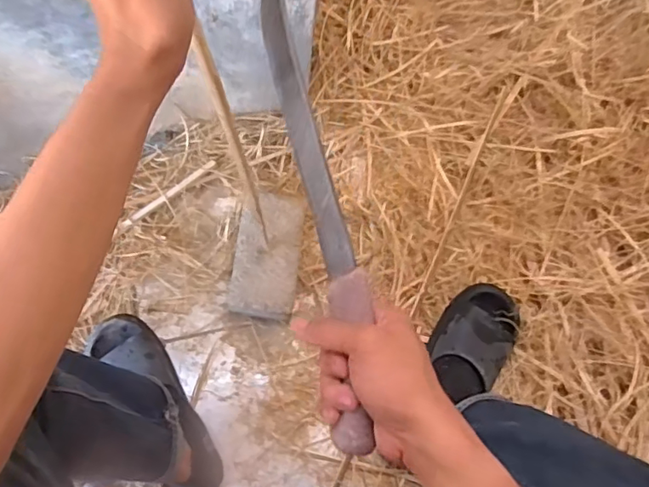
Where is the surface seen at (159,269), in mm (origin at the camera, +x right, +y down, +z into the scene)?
(-282, 45, 902)

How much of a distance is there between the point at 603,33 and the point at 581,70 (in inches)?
4.43

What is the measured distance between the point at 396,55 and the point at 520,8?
0.832 feet

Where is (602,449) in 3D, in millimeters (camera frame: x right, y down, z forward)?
(291, 217, 588)

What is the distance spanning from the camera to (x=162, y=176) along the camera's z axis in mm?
977

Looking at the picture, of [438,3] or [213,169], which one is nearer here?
[213,169]

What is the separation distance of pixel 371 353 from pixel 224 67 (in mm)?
651

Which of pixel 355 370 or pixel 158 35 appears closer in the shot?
pixel 158 35

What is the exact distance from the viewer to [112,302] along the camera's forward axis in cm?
89.2

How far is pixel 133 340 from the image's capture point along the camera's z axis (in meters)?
0.815

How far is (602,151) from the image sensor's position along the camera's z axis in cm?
98.4

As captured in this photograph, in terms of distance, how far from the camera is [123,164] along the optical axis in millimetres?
324

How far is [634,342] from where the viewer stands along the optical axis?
2.895ft

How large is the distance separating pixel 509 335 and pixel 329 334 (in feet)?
1.914

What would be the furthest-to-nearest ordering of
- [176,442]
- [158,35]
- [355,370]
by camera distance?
1. [176,442]
2. [355,370]
3. [158,35]

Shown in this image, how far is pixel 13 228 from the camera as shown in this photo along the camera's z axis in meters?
0.288

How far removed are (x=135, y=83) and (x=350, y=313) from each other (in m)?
0.210

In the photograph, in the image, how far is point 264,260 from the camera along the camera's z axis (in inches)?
34.59

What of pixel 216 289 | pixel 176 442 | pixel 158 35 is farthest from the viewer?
pixel 216 289

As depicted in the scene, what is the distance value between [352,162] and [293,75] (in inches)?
22.23

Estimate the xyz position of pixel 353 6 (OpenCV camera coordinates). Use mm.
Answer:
(53, -459, 1081)

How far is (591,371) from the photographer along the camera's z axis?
872mm
